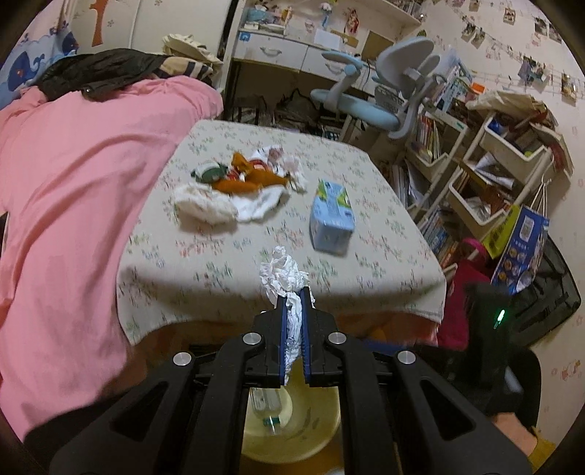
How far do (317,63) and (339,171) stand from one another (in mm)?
1053

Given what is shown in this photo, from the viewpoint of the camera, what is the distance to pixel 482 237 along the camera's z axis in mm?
602

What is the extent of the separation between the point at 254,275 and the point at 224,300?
46mm

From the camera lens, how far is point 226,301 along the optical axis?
0.245 meters

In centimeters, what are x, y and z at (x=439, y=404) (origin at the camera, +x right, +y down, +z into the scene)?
(4.5, 5.1, 4.3)

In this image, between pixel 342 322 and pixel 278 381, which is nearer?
pixel 278 381

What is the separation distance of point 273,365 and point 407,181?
4.019 feet

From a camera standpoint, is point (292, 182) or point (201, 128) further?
point (201, 128)

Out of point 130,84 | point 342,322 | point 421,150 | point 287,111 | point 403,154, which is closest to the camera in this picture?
point 342,322

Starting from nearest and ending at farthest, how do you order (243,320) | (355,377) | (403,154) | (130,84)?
(355,377), (243,320), (130,84), (403,154)

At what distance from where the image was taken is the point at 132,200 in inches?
10.35

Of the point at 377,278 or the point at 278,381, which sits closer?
the point at 278,381

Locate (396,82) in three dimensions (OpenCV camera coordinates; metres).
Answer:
(0.412, -0.608, 0.655)

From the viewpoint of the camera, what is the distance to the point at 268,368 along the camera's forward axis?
0.218 ft

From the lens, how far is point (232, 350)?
71 millimetres

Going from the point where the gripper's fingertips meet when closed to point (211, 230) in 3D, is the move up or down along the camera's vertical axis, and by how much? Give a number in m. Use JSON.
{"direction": "up", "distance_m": 0.045}

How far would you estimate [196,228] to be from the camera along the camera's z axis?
26.9cm

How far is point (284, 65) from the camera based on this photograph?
1045mm

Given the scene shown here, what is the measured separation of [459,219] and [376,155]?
1.888 ft

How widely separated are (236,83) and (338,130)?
35.74 inches

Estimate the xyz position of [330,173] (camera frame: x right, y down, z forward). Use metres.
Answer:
(0.088, -0.145, 0.486)

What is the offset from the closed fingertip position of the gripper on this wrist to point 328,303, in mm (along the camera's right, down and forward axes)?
(48, 50, 149)

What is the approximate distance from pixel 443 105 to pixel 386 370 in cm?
123.1

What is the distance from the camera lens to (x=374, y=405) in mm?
45

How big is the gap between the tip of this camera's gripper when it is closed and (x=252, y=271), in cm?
12.5

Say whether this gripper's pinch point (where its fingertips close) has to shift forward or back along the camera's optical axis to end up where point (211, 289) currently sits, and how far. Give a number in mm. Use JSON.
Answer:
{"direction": "forward", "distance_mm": 101}

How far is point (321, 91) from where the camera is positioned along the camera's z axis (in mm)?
829
